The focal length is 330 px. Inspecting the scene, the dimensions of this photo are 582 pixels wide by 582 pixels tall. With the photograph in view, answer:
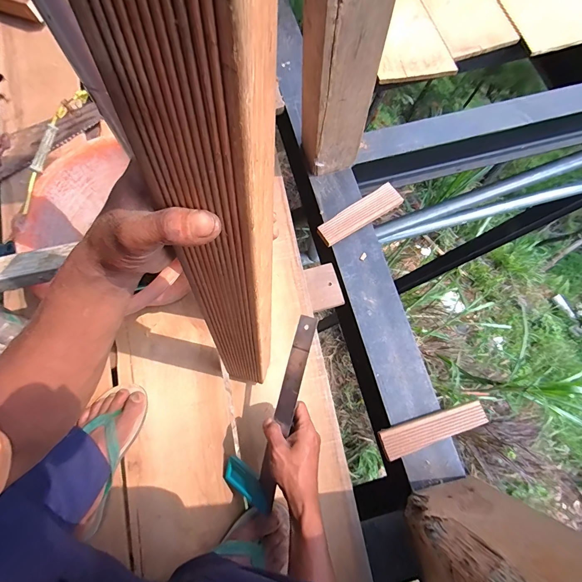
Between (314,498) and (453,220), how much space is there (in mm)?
1216

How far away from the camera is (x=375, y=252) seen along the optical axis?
689mm

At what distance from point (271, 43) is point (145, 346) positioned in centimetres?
61.1

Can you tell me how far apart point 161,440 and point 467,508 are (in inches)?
19.59

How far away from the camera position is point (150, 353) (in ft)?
2.106

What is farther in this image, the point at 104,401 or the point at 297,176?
the point at 297,176

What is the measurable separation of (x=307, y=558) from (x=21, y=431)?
0.341 m

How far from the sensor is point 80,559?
1.161ft

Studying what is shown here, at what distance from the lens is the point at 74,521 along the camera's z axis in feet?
1.595

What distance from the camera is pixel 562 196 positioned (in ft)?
4.508

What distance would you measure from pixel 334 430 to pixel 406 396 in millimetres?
153

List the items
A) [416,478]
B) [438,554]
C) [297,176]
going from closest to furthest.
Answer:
[438,554]
[416,478]
[297,176]

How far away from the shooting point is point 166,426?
591 mm

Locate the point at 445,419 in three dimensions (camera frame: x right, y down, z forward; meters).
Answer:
(0.276, 0.228, 0.581)

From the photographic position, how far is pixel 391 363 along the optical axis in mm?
626

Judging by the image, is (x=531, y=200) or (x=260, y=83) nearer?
(x=260, y=83)

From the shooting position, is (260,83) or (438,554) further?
(438,554)

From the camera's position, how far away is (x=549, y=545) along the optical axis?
345 mm

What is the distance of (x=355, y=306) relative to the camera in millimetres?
662

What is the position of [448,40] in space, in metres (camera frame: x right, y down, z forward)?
(0.393, -0.625, 0.814)

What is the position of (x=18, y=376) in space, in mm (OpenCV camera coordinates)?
(-237, 74, 284)

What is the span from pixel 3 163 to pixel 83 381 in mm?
717

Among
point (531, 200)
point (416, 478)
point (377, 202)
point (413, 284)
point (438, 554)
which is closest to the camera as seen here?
point (438, 554)
